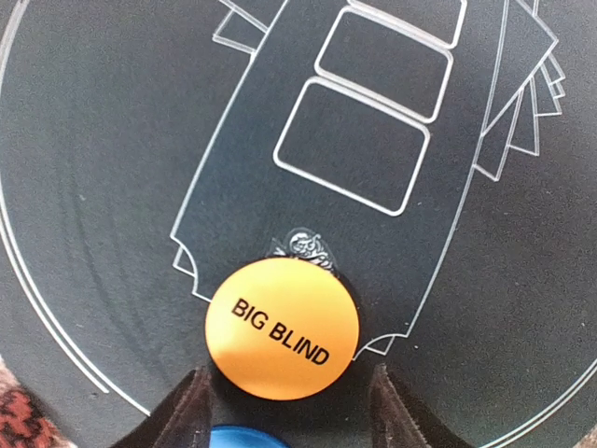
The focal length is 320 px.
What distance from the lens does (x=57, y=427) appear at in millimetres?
102

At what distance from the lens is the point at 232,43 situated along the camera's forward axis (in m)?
0.101

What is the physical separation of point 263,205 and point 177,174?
0.031 m

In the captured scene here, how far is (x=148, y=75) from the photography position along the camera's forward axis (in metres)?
0.101

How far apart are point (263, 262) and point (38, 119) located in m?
0.113

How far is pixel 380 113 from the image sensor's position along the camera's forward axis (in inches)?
3.97

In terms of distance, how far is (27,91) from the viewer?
101 mm

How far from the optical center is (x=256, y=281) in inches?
3.73

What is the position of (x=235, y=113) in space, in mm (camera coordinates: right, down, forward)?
(-18, -37, 101)

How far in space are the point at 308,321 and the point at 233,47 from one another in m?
0.096

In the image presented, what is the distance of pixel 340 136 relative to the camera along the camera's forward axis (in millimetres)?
101

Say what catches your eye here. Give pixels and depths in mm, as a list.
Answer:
- orange button [282,329]: 93 mm

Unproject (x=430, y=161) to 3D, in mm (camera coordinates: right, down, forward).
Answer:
(48, -21, 101)

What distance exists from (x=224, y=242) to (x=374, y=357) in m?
0.064

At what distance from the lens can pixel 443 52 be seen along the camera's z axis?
0.101 metres
